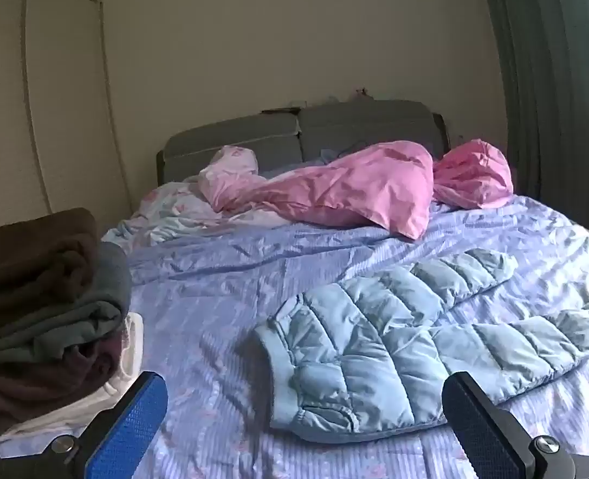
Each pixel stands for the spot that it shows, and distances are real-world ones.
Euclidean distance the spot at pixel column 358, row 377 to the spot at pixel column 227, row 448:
7.0 in
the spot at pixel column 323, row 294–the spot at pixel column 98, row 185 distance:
81.1 in
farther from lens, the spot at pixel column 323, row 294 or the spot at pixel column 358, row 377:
the spot at pixel column 323, row 294
